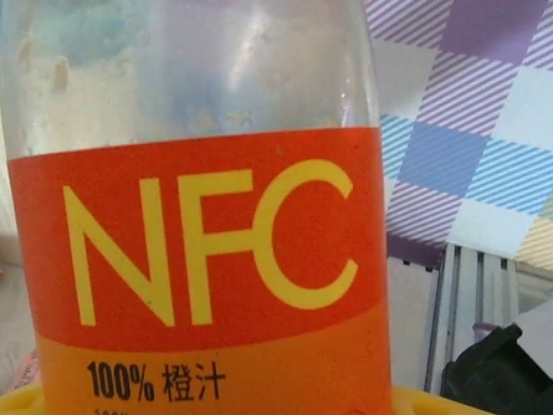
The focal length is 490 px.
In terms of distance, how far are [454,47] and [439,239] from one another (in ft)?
0.86

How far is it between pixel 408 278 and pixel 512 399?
293 mm

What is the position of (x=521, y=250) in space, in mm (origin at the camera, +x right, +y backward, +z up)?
(324, -680, -58)

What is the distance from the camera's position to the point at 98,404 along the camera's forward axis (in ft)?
0.19

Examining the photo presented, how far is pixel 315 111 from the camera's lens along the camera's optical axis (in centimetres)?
6.3

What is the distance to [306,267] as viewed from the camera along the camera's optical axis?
2.35 inches

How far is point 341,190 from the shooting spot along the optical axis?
0.06 metres

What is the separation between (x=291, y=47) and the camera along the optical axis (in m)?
0.06

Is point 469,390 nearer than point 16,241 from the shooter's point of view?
Yes

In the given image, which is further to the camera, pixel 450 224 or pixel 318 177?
pixel 450 224

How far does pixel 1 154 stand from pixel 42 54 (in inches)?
18.25

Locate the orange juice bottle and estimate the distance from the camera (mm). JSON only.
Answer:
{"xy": [209, 276], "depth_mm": 56}

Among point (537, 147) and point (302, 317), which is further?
point (537, 147)

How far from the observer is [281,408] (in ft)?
0.20

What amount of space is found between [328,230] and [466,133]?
608 millimetres

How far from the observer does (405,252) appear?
2.423ft

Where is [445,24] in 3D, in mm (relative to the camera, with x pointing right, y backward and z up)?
(184, -562, 201)

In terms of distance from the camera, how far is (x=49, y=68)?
0.06 meters
